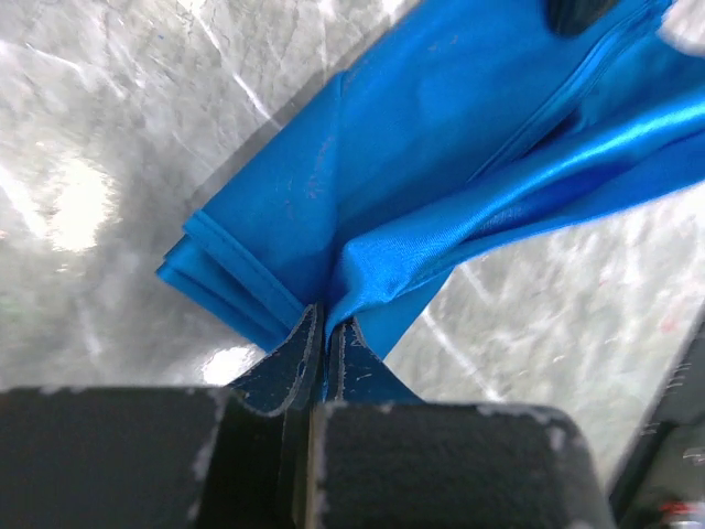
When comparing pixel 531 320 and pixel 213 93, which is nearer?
pixel 213 93

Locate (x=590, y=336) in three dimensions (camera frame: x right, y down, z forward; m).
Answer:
(0.143, 0.041, 0.255)

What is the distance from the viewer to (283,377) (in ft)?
0.283

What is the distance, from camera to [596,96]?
0.196 meters

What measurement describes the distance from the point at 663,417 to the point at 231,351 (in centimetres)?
31.7

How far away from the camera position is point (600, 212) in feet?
0.561

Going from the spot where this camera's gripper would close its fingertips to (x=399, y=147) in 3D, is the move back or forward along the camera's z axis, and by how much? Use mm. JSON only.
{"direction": "forward", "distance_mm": 18}

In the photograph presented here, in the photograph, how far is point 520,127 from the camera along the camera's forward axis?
0.183m

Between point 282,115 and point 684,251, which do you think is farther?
point 684,251

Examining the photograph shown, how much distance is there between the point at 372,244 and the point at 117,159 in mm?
86

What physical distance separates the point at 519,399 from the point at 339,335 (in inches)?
6.64

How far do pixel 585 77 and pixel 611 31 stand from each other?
2.4 centimetres

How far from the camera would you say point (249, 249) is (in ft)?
0.475

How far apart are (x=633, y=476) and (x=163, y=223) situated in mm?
357

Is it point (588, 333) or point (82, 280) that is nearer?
point (82, 280)

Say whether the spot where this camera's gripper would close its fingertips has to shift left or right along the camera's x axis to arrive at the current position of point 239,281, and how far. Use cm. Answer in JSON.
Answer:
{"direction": "left", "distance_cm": 3.2}

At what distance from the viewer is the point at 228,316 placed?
0.149 metres

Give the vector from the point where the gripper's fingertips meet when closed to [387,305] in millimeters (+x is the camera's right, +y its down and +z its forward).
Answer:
(20, -3, 17)

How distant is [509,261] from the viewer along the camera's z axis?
214 millimetres

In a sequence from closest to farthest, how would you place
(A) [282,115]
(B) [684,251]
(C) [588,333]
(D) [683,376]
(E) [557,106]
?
(A) [282,115] < (E) [557,106] < (C) [588,333] < (B) [684,251] < (D) [683,376]

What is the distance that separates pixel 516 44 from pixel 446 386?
158 millimetres

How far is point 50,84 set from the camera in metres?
0.124

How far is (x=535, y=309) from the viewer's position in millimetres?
229

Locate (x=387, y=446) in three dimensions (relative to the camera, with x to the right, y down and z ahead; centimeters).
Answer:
(0.3, 1.3, 3.1)

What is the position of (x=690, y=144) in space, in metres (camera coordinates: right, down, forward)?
(0.141, -0.051, 0.177)

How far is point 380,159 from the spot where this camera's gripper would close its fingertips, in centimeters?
6.4

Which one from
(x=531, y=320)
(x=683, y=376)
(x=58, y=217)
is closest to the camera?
(x=58, y=217)
